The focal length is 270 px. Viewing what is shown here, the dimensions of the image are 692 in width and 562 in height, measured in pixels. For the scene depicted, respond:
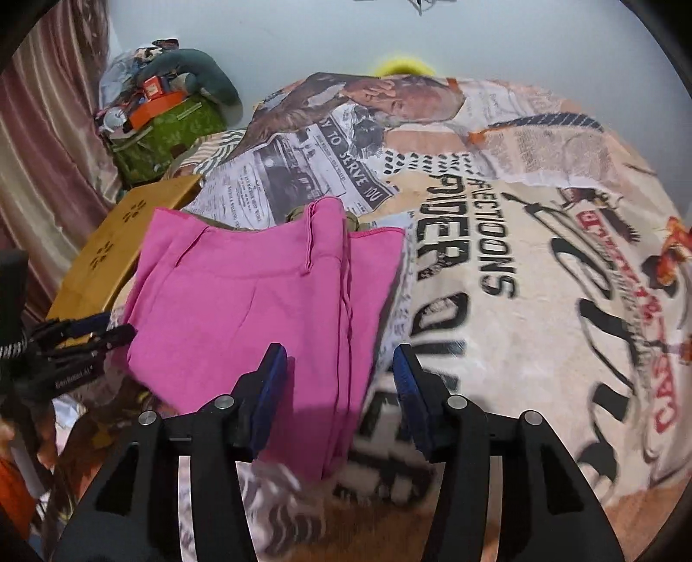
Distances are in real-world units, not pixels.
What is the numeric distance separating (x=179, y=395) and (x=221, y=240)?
5.20 inches

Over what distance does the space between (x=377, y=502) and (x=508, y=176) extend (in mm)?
347

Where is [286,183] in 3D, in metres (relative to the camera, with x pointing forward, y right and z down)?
(0.337, -0.070, -0.141)

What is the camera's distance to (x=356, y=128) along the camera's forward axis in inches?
13.59

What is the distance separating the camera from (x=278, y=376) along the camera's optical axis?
101 mm

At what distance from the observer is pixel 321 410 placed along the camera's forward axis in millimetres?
109

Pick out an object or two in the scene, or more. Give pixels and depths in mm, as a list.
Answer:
- wooden lap tray [112, 255]: 396 mm

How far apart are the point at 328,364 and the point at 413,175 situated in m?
0.261

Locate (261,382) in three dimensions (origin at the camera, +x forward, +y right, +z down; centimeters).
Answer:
(8.9, -2.8, 3.5)

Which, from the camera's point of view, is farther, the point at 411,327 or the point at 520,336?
the point at 411,327

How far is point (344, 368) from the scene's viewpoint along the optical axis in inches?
4.71

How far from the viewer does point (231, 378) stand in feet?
0.455

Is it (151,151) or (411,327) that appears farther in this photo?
(151,151)

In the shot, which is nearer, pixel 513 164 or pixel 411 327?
pixel 411 327

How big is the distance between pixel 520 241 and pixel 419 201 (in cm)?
11.0

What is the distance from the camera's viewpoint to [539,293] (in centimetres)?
12.0

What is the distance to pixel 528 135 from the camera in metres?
0.248

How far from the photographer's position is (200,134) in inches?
42.66
